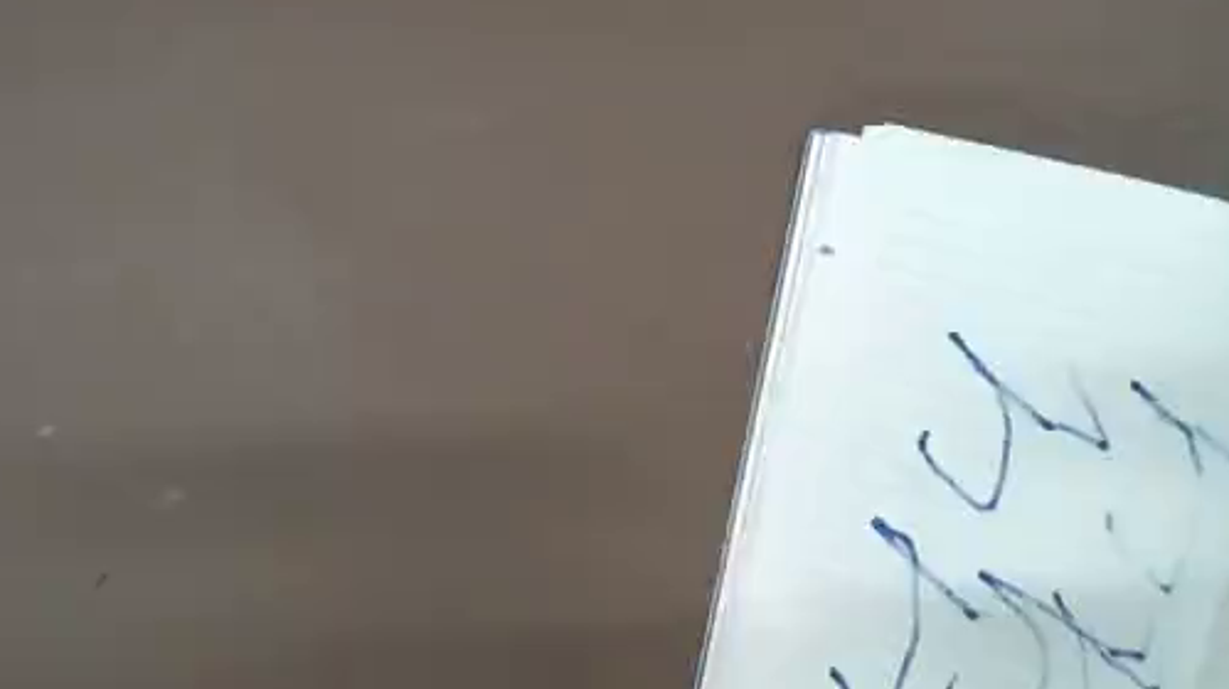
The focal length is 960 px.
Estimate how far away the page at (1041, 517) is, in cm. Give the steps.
Physical span ≈ 14.6 cm
Edges: (750, 447), (1224, 562)
Span in the image = √((1224 - 750)² + (562 - 447)²) = 488 px
Distance = focal length × physical span / span in the image = 960 × 14.6 / 488 = 28.7 cm
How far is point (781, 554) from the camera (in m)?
0.30
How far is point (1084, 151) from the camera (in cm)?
27.8
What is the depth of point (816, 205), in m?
0.28
